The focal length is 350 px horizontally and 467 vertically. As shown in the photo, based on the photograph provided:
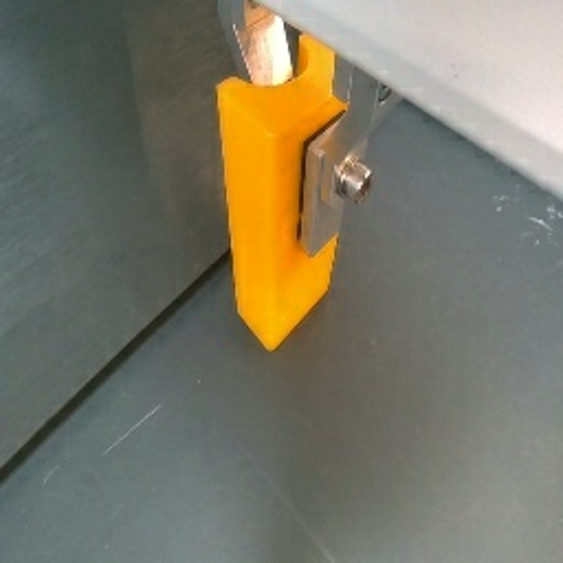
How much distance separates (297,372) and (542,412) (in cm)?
11.8

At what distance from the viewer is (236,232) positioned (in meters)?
0.151

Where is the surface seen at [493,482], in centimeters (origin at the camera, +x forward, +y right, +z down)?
(15.0, 9.7, 6.6)

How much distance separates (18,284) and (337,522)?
159 mm

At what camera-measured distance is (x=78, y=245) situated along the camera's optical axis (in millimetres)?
163

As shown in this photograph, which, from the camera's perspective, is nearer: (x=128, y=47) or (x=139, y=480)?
(x=139, y=480)

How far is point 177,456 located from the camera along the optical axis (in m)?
0.158

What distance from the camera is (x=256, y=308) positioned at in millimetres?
172

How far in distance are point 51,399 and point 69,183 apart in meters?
0.076

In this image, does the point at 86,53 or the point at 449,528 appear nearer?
the point at 449,528

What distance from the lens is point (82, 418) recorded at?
16.7 cm

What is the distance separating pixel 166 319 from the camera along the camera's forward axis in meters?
0.192

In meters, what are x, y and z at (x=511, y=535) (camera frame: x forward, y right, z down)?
(0.141, 0.097, 0.078)

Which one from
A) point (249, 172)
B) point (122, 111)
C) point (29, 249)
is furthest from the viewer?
point (122, 111)

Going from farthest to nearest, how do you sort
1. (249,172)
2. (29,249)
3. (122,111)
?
(122,111), (29,249), (249,172)

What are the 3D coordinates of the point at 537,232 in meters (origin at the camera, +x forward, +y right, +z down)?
(0.220, 0.170, -0.025)

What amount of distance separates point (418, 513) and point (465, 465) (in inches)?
1.13

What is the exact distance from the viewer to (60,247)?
6.28 inches

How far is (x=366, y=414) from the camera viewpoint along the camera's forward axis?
0.166 metres

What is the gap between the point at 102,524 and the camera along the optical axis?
5.71 inches

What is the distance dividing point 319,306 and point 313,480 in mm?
71

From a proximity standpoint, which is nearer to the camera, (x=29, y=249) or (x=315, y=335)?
(x=29, y=249)

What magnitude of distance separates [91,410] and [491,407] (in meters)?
0.196
